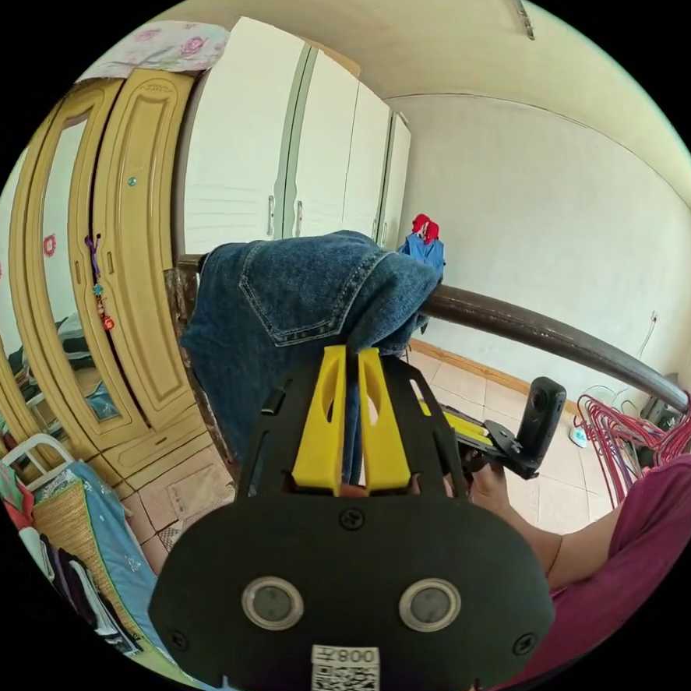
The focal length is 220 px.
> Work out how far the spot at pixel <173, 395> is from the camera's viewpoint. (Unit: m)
Somewhere near 1.015 m.
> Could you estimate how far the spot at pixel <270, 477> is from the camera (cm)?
6.1 cm or so.
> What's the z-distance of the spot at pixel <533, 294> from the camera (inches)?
About 73.4 in from the camera.
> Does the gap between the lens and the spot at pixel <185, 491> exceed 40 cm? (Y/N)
Y
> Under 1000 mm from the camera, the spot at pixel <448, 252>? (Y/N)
N
